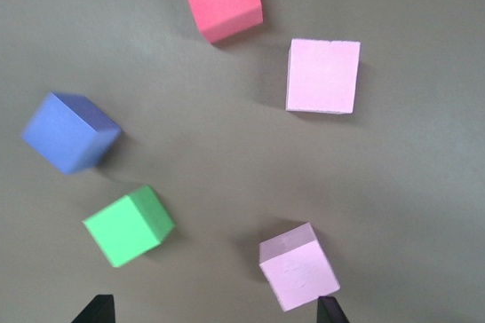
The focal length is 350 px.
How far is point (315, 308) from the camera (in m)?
0.425
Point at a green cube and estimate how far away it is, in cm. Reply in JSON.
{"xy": [129, 224], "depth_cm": 35.8}
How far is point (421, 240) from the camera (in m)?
0.395
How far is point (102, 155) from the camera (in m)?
0.409
